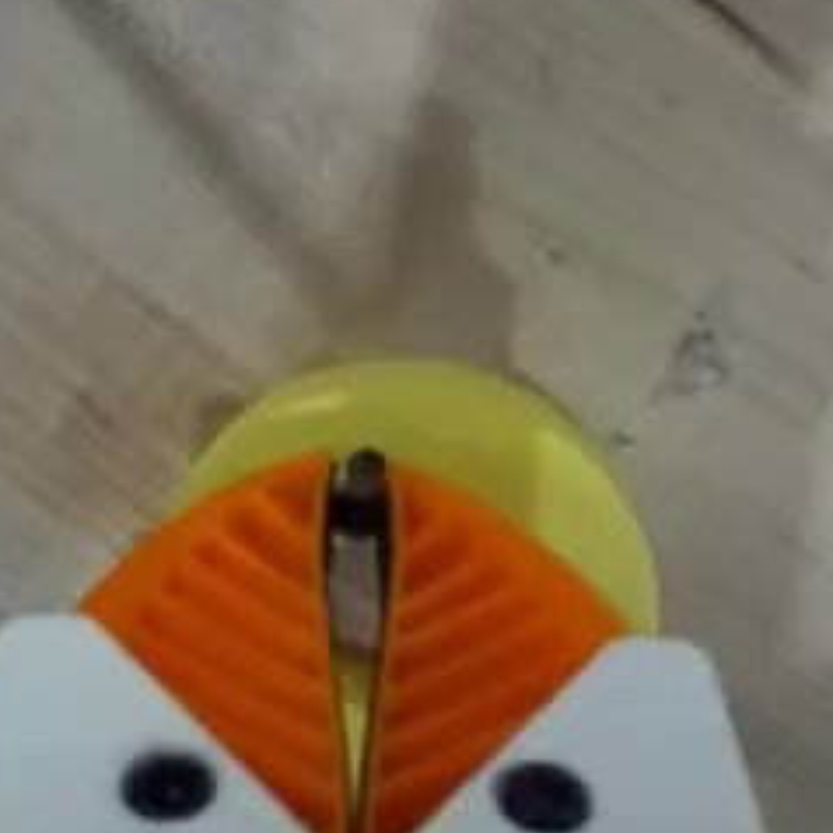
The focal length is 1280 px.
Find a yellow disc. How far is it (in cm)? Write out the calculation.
Location: (460, 425)
Endpoints: (243, 414), (638, 523)
Apparent span = sqrt((638 - 243)^2 + (523 - 414)^2) = 410 px
Physical span ≈ 7.0 cm
Depth = focal length * physical span / apparent span = 1280 * 7.0 / 410 = 21.9 cm
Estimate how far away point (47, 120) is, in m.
0.22
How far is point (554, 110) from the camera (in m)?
0.21
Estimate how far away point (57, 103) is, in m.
0.22
